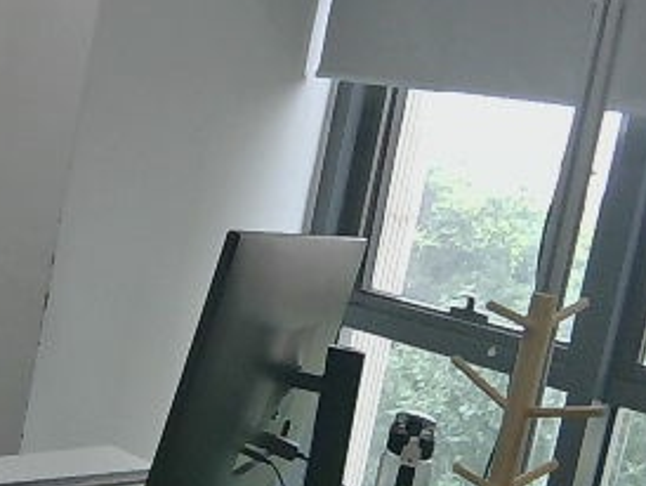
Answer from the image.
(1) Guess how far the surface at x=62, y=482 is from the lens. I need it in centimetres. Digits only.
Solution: 136.8
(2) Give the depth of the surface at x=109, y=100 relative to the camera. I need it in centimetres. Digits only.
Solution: 192.2
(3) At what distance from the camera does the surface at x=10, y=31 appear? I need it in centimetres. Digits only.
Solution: 200.2
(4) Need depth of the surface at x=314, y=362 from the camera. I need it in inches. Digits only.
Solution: 47.9
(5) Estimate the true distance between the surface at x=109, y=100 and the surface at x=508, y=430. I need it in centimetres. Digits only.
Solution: 117.1
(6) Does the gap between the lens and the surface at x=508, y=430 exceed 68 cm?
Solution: yes
